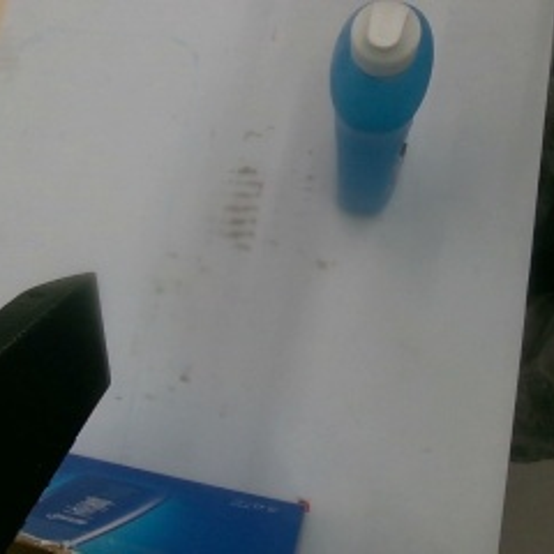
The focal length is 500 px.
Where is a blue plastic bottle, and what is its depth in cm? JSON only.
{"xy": [384, 47], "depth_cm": 22.4}
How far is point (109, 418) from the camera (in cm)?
40.9
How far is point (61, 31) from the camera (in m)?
0.473
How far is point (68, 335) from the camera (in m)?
0.084
